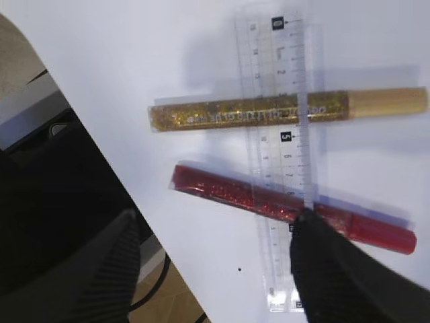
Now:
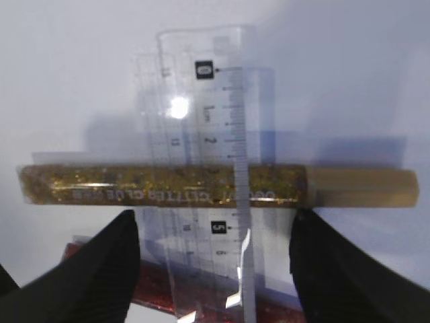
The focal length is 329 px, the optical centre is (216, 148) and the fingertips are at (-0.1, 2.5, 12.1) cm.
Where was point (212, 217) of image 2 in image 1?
[281, 130]
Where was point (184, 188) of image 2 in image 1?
[262, 110]
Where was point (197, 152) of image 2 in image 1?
[272, 81]
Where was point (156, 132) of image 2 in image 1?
[244, 70]
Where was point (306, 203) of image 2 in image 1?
[348, 115]
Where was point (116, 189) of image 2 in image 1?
[216, 114]
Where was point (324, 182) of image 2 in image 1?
[361, 99]
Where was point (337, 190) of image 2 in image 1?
[370, 104]
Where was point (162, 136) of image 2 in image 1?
[249, 72]
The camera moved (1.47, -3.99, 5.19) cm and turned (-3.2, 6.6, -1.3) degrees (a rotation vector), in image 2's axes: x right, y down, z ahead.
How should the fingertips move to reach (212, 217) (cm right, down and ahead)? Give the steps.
Same point in image 1: (281, 130)
Lens distortion: small
Without the rotation = (281, 130) rotated by (3.2, -6.6, 1.3) degrees = (243, 113)
Parallax in y = 113 − 217 = -104 px
Pixels from centre = 113 − 148 = -35 px
Depth = (focal length × move down − pixels from centre × move ahead) ÷ parallax = (329 × (-3.99) − (-35) × 5.19) ÷ (-104) = (-1312.71 − (-181.65)) ÷ (-104) = -1131.06 ÷ (-104) = 10.9 cm
Right of the camera = (x − centre x) × depth ÷ focal length = (212 − 216) × 10.9 ÷ 329 = -0.1 cm
Down from the camera = (y − centre y) × depth ÷ focal length = (217 − 148) × 10.9 ÷ 329 = 2.3 cm
From the fingertips = (right, down, depth) − fingertips = (-0.1, 2.3, 10.9) − (-0.1, 2.5, 12.1) = (0.0, -0.2, -1.2) cm
Would closing now pinch that exact spot? yes
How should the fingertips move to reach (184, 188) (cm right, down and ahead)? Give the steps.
Same point in image 1: (262, 110)
Lens distortion: small
Without the rotation = (262, 110) rotated by (3.2, -6.6, 1.3) degrees = (225, 92)
Parallax in y = 92 − 188 = -96 px
Pixels from centre = 92 − 148 = -56 px
Depth = (focal length × move down − pixels from centre × move ahead) ÷ parallax = (329 × (-3.99) − (-56) × 5.19) ÷ (-96) = (-1312.71 − (-290.64)) ÷ (-96) = -1022.07 ÷ (-96) = 10.6 cm
Right of the camera = (x − centre x) × depth ÷ focal length = (184 − 216) × 10.6 ÷ 329 = -1.0 cm
Down from the camera = (y − centre y) × depth ÷ focal length = (188 − 148) × 10.6 ÷ 329 = 1.3 cm
From the fingertips = (right, down, depth) − fingertips = (-1.0, 1.3, 10.6) − (-0.1, 2.5, 12.1) = (-0.9, -1.2, -1.5) cm
Would closing now pinch that exact spot? maybe
